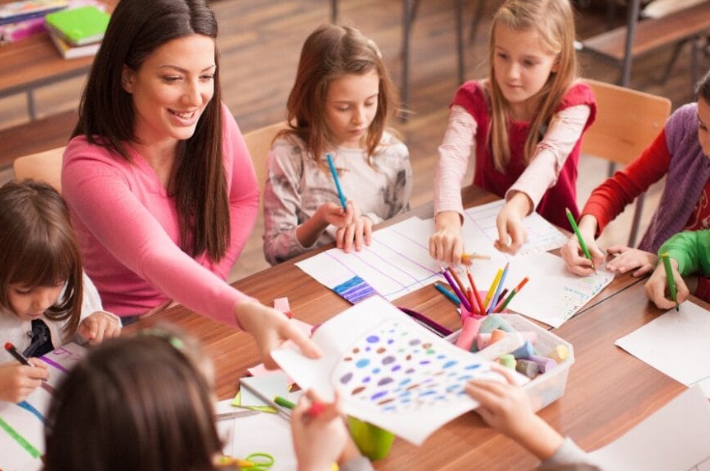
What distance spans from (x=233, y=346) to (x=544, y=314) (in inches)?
21.1

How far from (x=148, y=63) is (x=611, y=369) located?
0.93 meters

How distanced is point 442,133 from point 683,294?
2270 millimetres

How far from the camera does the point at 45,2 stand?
299cm

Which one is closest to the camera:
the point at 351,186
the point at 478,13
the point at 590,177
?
the point at 351,186

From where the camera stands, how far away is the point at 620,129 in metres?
2.30

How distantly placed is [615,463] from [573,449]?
136mm

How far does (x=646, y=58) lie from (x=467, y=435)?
357 centimetres

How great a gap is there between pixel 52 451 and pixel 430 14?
14.3 ft

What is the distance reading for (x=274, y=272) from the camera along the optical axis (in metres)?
1.66

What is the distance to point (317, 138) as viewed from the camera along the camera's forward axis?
6.46ft

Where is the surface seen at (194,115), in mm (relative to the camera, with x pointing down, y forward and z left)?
(-220, 1622, 295)

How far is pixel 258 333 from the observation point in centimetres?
126

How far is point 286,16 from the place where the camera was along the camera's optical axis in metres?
4.74

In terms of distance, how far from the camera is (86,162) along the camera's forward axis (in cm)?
159

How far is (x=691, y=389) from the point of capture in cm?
125

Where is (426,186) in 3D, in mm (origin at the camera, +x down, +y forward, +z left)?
(-186, 3361, -274)

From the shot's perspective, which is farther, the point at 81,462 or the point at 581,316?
the point at 581,316

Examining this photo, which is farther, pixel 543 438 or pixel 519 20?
pixel 519 20

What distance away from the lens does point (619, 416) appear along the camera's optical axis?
4.28ft

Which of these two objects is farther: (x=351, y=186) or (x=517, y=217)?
(x=351, y=186)

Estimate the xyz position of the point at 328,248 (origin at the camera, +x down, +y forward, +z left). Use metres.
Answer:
(0.03, 1.75, 0.05)

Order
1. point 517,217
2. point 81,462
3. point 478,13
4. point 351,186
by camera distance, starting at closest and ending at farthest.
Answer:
point 81,462, point 517,217, point 351,186, point 478,13
